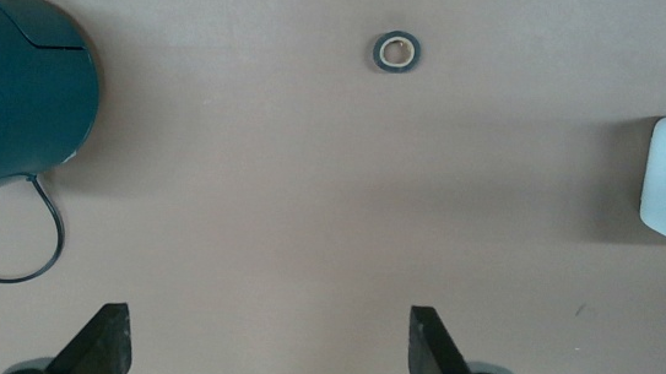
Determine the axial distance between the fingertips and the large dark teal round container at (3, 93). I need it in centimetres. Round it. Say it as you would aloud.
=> twenty-six centimetres
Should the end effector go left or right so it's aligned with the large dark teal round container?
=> left
